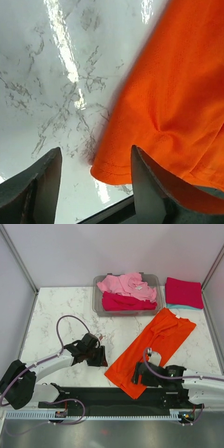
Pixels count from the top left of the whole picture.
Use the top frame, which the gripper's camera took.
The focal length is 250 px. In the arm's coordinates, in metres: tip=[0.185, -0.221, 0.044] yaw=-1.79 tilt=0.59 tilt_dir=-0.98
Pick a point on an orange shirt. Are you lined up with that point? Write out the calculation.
Orange shirt: pixel (210, 82)
Going straight down, the gripper lands at: (73, 127)
Error right in the image ≈ 0.115 m
Error up in the image ≈ 0.021 m
Image right, in the arm's axes = (cos(yaw), sin(yaw)) = (cos(-1.79), sin(-1.79)) = (-0.217, -0.976)
Image up, in the arm's axes = (-sin(yaw), cos(yaw)) = (0.976, -0.217)
Move = error right * image right + error up * image up = 0.115 * (-0.217, -0.976) + 0.021 * (0.976, -0.217) = (-0.004, -0.117) m
New position = tip + move = (0.185, -0.221) + (-0.004, -0.117) = (0.181, -0.338) m
Distance to move = sqrt((-0.004)^2 + (-0.117)^2) = 0.117 m
Lined up (within 0.02 m)? 0.117 >= 0.02, so no
